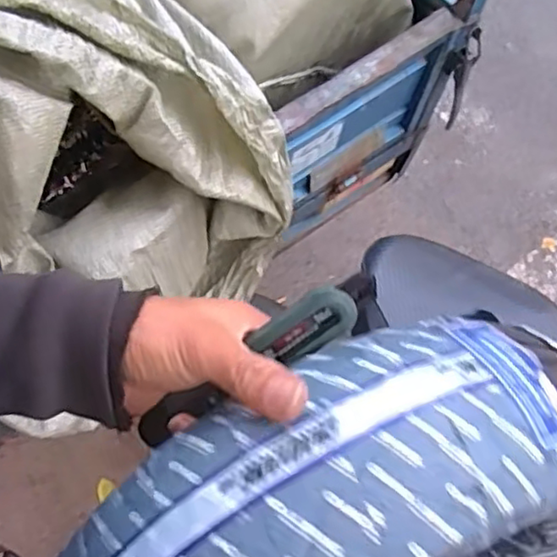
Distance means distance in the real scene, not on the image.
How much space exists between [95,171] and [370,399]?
2.550ft

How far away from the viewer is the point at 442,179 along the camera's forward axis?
1756 mm

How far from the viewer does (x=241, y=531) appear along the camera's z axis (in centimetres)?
28.8

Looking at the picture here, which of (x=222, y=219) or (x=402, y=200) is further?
(x=402, y=200)

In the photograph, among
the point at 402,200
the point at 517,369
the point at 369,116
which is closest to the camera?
the point at 517,369

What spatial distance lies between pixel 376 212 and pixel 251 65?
0.89 m

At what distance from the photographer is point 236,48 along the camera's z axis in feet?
2.82

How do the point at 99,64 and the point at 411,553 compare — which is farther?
the point at 99,64

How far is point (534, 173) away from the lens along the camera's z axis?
1.82 metres

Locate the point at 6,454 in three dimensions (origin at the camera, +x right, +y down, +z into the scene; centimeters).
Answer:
(-57.4, 36.9, 137.5)

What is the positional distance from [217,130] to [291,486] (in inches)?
19.92

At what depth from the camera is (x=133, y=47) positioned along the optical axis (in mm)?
633

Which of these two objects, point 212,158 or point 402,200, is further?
point 402,200

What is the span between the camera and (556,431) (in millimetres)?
328

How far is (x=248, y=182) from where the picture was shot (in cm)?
73.7

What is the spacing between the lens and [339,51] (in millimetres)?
1003

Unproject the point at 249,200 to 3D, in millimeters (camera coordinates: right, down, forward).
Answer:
(-34, -90, 732)

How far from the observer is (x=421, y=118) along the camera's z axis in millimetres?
1160

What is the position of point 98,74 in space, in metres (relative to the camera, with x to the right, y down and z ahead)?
(-0.177, -0.201, 0.611)

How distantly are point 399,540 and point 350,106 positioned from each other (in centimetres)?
76.5

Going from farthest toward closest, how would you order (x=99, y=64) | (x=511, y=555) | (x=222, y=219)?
(x=222, y=219)
(x=99, y=64)
(x=511, y=555)

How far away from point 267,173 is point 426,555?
501 mm

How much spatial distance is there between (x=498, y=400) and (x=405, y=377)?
45 millimetres
